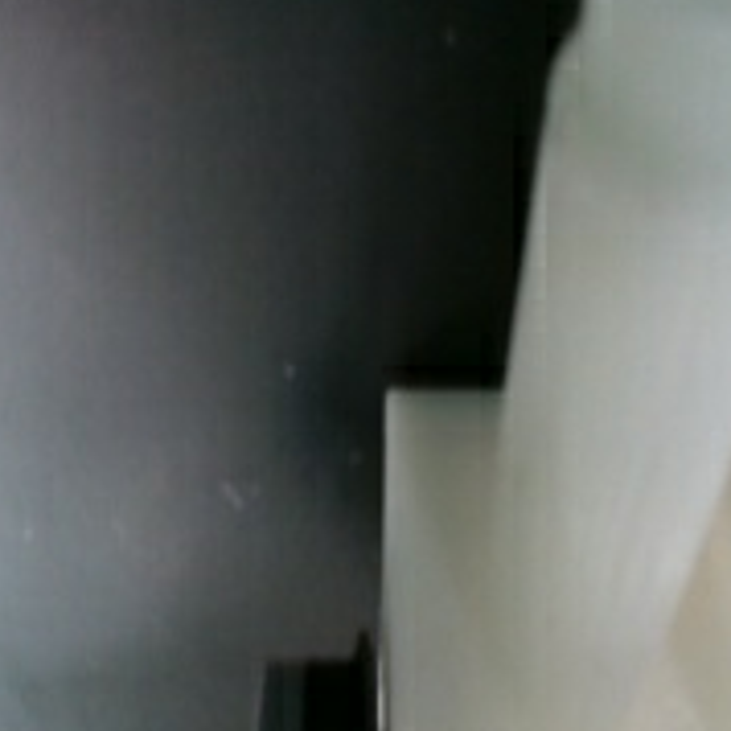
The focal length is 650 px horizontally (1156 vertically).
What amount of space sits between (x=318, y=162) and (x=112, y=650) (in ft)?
0.209

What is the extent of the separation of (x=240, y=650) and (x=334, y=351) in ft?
0.135

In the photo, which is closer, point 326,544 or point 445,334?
point 445,334

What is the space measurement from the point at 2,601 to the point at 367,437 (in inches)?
2.32

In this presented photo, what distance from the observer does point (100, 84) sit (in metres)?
0.058

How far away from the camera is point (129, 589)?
3.67 inches

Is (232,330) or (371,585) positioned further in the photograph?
(371,585)

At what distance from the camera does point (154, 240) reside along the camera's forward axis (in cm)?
6.5

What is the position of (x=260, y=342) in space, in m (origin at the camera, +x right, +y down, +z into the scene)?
(-0.012, -0.001, 0.071)

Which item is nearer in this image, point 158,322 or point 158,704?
point 158,322

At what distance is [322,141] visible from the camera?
6.0cm

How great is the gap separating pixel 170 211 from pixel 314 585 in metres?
0.040

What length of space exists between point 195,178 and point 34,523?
0.141 feet

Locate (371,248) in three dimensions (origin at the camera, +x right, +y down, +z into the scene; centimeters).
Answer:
(0.1, -0.7, 6.6)

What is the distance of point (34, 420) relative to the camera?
0.078 metres

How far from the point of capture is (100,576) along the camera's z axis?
9.2 centimetres

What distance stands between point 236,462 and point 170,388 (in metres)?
0.010

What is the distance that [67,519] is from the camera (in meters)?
0.086

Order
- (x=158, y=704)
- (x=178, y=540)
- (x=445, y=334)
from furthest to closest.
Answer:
1. (x=158, y=704)
2. (x=178, y=540)
3. (x=445, y=334)

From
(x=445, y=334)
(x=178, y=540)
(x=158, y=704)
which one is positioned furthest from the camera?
(x=158, y=704)

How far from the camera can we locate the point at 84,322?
0.070 metres

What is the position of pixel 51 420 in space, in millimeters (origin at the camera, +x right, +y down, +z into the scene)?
(-38, 4, 78)

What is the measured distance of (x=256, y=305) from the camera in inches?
2.72
